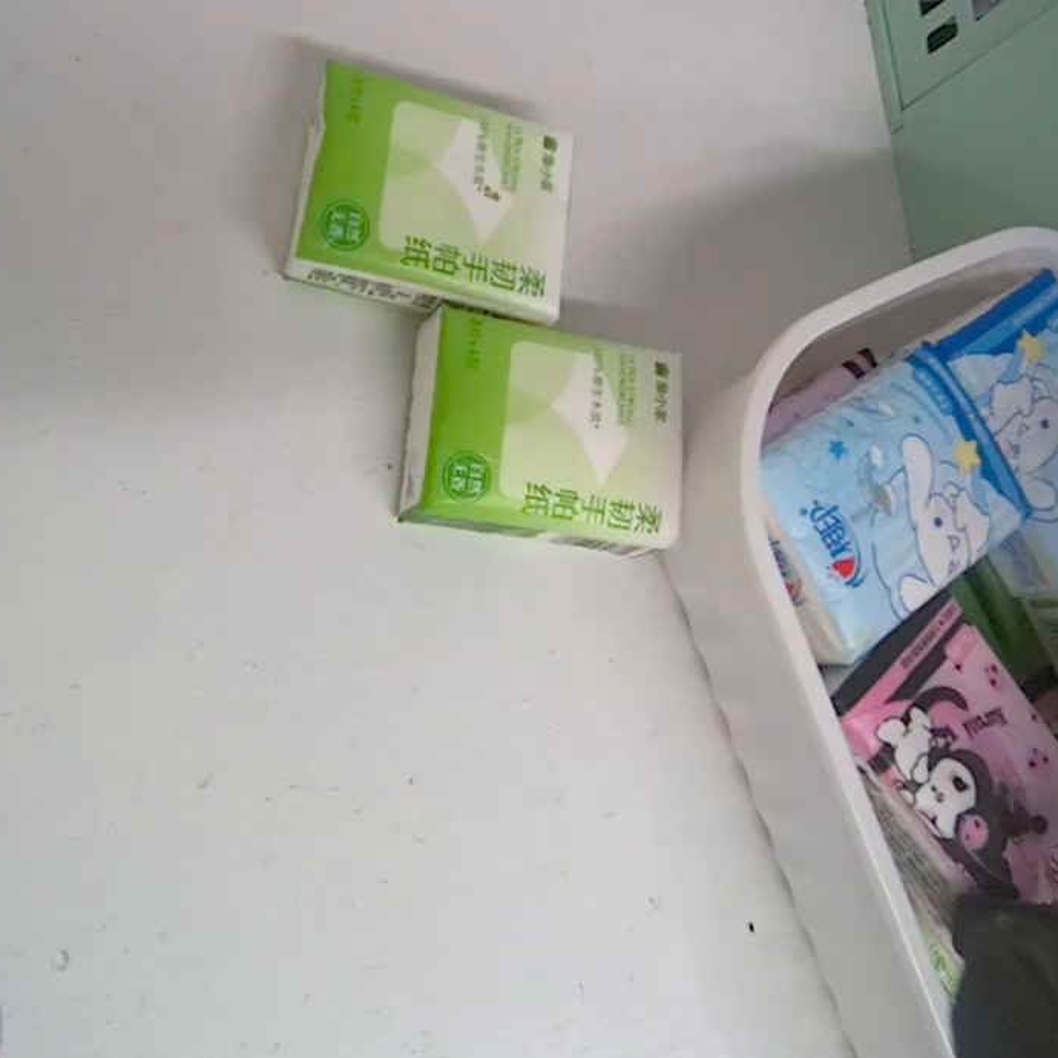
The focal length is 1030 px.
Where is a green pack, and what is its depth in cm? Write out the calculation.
Location: (545, 420)
Endpoints: (412, 411), (682, 452)
Apparent span = √((682 − 412)² + (452 − 411)²) = 273 px
Real span ≈ 7.6 cm
Depth = focal length × real span ÷ apparent span = 1030 × 7.6 ÷ 273 = 28.7 cm
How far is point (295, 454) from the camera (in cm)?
27.9
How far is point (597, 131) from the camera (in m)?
0.335
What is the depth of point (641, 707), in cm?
29.9
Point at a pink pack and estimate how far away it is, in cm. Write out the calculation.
Location: (952, 739)
Endpoints: (925, 822), (1049, 730)
Apparent span = √((1049 − 925)² + (822 − 730)²) = 154 px
Real span ≈ 4.3 cm
Depth = focal length × real span ÷ apparent span = 1030 × 4.3 ÷ 154 = 28.8 cm
